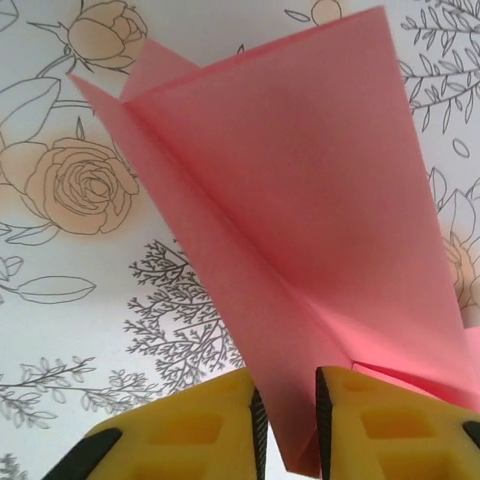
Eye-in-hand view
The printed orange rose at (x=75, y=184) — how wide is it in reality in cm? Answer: 2.4 centimeters
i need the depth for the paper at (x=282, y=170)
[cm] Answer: 10.5 centimeters
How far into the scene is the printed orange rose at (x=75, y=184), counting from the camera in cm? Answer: 10.6 centimeters
